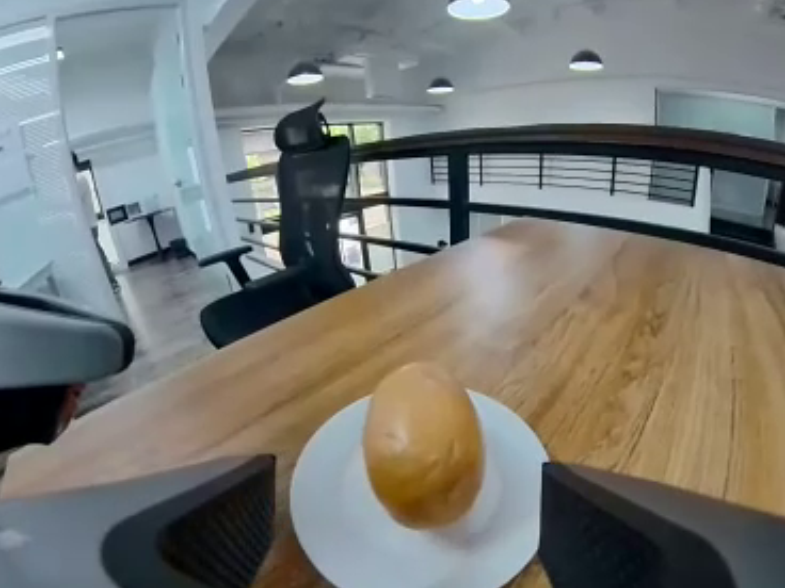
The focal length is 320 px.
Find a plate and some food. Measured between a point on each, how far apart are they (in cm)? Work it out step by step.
Plate: pixel (393, 567), depth ≈ 13.1 cm
Food: pixel (423, 433), depth ≈ 13.5 cm
Difference across the image ≈ 7.3 cm
Depth difference = 13.5 - 13.1 = 0.4 cm
Straight-line distance = √(difference across the image² + depth difference²) = √(7.3² + 0.4²) = 7.3 cm
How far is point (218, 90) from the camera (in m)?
4.160
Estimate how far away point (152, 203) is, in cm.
409.9
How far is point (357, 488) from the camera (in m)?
0.175
